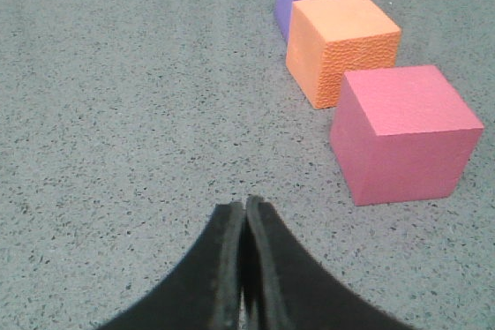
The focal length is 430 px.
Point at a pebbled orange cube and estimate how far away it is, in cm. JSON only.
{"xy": [341, 33], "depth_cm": 29.7}
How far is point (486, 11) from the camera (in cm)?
45.2
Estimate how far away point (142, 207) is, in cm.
26.0
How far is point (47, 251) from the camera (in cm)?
23.8
